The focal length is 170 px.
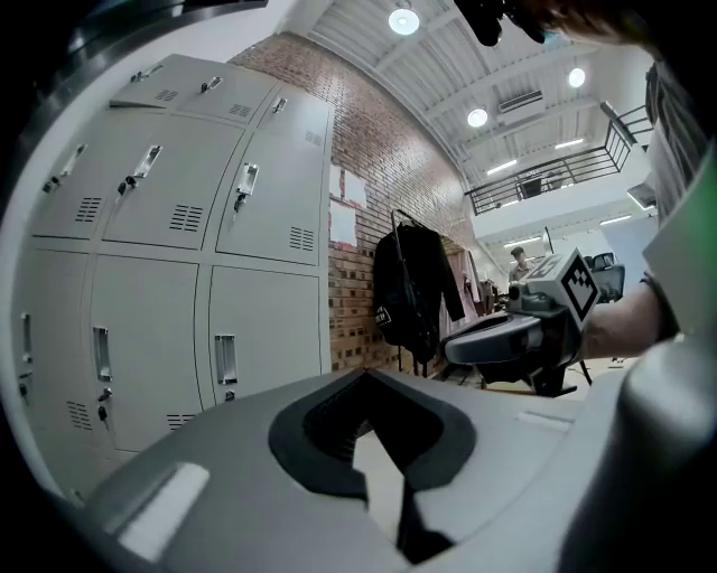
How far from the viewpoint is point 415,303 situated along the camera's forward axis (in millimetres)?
838

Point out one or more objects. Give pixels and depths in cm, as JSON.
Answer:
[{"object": "black backpack", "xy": [409, 297], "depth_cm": 84.6}]

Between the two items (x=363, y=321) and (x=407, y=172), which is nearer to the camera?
(x=363, y=321)

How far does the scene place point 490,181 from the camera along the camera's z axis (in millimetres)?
3588

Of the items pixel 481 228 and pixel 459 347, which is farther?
pixel 481 228

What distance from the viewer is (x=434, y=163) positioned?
268.5 cm

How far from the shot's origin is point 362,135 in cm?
140.8

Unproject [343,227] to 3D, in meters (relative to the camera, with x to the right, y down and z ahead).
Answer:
(-0.108, -0.379, 1.080)

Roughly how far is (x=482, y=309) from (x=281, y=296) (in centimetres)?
198.3

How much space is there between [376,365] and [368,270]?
0.661m

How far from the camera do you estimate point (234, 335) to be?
0.310 m

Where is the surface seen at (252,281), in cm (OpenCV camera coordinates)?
(-24.8, -0.8, 35.4)

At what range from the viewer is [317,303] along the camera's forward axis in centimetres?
45.3

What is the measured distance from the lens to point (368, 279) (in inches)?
45.35

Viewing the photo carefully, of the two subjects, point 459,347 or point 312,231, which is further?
point 312,231

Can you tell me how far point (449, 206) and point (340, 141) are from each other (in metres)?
2.333

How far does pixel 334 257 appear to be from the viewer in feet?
3.294

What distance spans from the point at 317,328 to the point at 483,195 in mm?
5255
